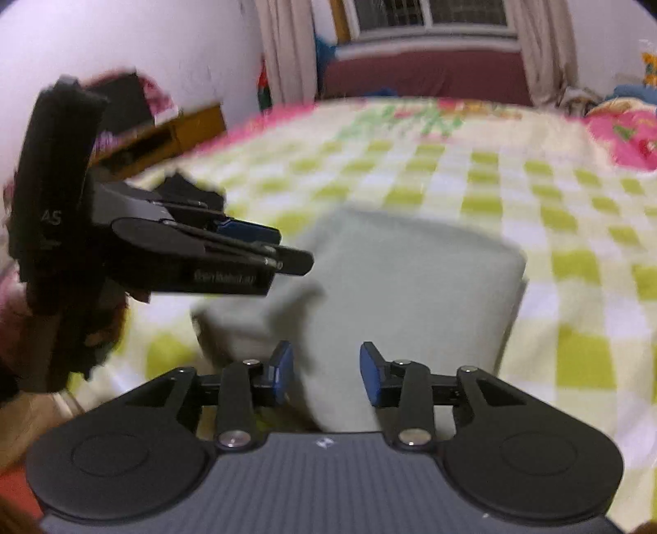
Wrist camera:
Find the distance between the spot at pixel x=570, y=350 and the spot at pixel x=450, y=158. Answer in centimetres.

Roughly 42.9 cm in a straight line.

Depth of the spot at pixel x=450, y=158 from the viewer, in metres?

It's about 0.500 m away.

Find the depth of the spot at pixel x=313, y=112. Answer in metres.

It's about 1.161 m away.

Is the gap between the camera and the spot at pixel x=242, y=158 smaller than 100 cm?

Yes

